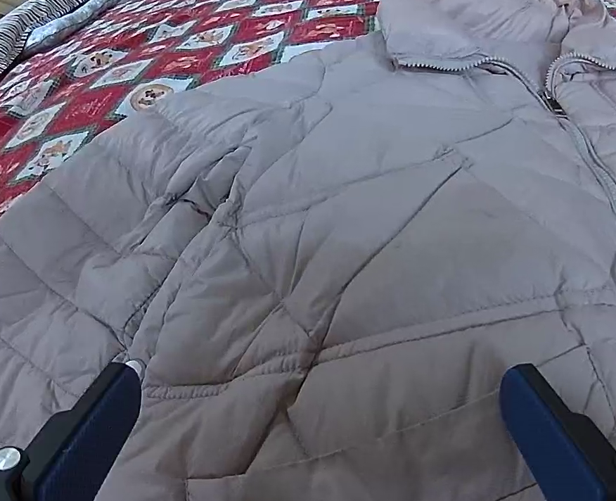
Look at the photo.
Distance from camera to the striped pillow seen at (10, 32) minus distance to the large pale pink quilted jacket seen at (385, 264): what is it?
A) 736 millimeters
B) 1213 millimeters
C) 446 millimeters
A
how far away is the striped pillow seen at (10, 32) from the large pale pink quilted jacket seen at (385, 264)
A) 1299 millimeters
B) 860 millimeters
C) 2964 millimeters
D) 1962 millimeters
A
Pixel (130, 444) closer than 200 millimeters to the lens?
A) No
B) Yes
B
